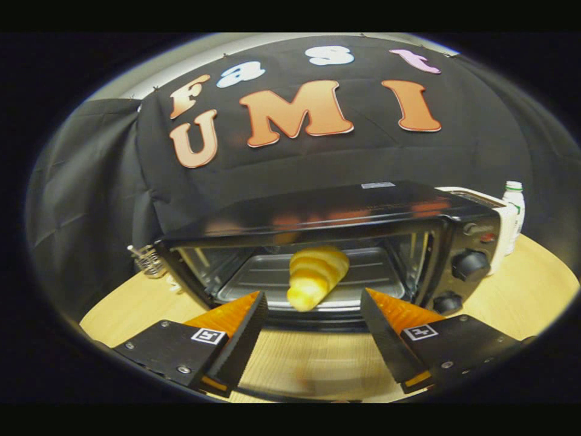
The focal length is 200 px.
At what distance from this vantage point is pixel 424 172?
1.946 feet

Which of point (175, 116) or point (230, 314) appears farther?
point (175, 116)

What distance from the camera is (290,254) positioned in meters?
0.341

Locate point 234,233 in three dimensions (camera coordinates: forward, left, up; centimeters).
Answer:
(16.6, 4.9, -1.5)

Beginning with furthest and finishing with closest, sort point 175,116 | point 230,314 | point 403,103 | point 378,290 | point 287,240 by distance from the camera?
point 175,116 > point 403,103 > point 378,290 > point 287,240 > point 230,314

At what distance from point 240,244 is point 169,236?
100 mm

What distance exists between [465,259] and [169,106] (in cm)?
122.5

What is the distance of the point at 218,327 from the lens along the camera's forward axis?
0.086m

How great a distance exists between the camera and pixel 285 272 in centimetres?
28.7

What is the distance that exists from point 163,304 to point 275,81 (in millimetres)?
874

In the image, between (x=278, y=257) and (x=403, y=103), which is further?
(x=403, y=103)

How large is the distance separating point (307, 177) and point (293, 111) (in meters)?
0.292

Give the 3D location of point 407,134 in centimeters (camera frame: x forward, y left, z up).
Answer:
(55.3, -40.0, 34.7)

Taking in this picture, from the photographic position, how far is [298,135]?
65.9cm

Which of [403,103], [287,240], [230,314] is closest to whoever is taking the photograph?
[230,314]

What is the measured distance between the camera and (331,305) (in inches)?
7.56

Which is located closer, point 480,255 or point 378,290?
point 480,255

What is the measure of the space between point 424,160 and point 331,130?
0.365 m

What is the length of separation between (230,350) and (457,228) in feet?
0.550

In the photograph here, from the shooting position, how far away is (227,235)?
165 millimetres

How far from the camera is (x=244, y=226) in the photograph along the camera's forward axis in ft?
0.595

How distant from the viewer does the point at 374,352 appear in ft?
0.533

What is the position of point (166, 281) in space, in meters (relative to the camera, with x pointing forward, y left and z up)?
(0.433, 0.343, -0.188)
